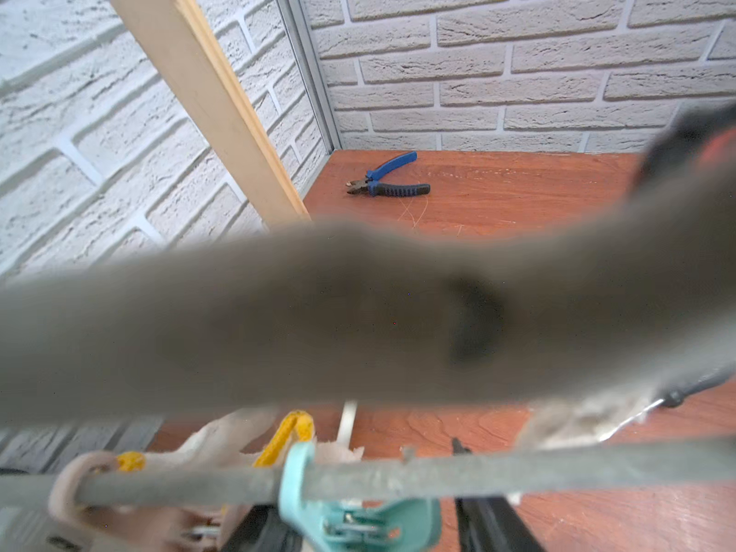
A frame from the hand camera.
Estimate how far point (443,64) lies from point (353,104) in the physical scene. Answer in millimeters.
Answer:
196 millimeters.
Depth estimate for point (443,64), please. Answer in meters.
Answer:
0.540 meters.
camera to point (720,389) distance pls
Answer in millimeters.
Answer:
278 millimeters.
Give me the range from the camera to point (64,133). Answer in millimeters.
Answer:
317 millimeters.
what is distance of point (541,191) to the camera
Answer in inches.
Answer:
19.0 inches.
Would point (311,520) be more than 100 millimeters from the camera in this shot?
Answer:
No.
